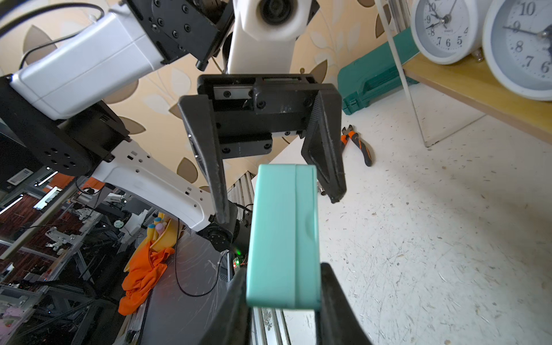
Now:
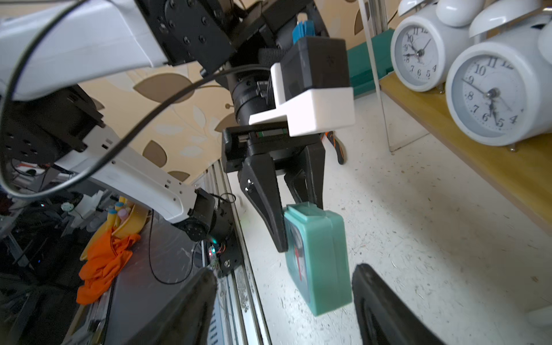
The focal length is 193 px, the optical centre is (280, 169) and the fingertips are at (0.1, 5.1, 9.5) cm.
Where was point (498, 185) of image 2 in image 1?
out of view
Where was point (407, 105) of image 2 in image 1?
[438, 82]
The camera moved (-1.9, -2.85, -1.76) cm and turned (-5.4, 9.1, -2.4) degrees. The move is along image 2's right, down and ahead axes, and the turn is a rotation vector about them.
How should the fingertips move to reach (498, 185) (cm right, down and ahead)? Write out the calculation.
Same point in image 1: out of view, so can't triangulate
Estimated depth ≈ 16.4 cm
Right of the camera = (x - centre x) × depth / focal length = (498 - 280) × 16.4 / 193 = 18.5 cm
Down from the camera = (y - centre y) × depth / focal length = (185 - 169) × 16.4 / 193 = 1.4 cm
From the fingertips = (right, down, depth) - fingertips = (18.5, 1.4, 16.4) - (0.1, 5.1, 9.5) = (18.4, -3.7, 6.9) cm
Would closing now pinch that exact spot? no
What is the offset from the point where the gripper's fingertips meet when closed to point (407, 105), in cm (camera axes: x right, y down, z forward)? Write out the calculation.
Same point in image 1: (438, 82)
Lens distortion: small
Corrected for the turn = (438, 82) rotated by (5.4, -9.1, 2.4) degrees = (401, 76)
Shift in y = 76 - 105 = -29 px
Pixels from centre = 76 - 169 = -93 px
Depth = (focal length × move down - pixels from centre × move ahead) / shift = (193 × (-2.85) - (-93) × (-1.76)) / (-29) = (-550.05 - 163.68) / (-29) = -713.73 / (-29) = 24.6 cm
Right of the camera ≈ 16.1 cm
Down from the camera ≈ -7.5 cm
From the fingertips = (right, down, depth) - fingertips = (16.1, -7.5, 24.6) - (0.1, 5.1, 9.5) = (16.0, -12.6, 15.1) cm
Would closing now pinch that exact spot? no
